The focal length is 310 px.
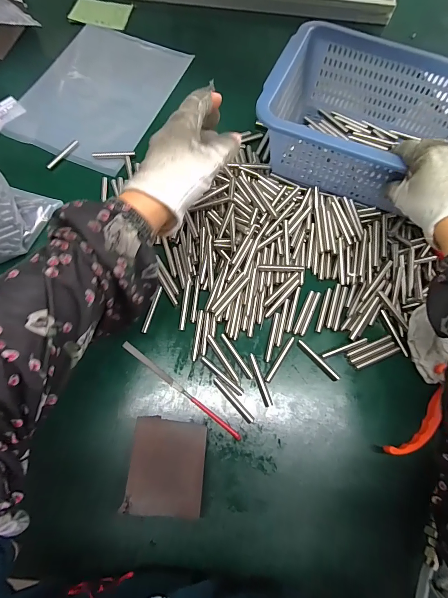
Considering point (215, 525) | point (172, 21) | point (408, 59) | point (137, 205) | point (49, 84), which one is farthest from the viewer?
point (172, 21)

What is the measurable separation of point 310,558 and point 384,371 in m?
0.197

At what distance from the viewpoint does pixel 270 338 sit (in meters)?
0.356

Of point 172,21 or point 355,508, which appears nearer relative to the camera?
point 355,508

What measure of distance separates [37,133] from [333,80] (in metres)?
0.443

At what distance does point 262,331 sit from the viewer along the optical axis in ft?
1.182

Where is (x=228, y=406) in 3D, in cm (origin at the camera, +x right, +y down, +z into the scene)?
(0.5, 11.4, 33.2)

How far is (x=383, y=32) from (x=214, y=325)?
0.652 m

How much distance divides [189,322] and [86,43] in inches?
20.71

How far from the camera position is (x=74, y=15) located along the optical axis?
53.9 centimetres

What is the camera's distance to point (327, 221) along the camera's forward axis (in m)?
0.394

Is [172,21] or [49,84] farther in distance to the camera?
[172,21]

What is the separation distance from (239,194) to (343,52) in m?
0.265

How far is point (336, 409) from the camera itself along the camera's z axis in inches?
13.20

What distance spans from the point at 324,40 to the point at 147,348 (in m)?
0.475

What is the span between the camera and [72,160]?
44.7 centimetres

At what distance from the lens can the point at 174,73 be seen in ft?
1.657

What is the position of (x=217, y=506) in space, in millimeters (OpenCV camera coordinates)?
(-7, 199, 300)

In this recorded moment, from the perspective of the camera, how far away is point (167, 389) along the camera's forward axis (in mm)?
334

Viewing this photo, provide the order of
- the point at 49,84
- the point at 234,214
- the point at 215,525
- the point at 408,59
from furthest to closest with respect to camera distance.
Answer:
the point at 49,84
the point at 408,59
the point at 234,214
the point at 215,525

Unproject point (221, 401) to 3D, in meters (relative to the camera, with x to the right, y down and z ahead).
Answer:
(-0.002, 0.110, 0.333)

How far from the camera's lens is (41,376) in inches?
8.35

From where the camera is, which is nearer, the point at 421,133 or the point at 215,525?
the point at 215,525
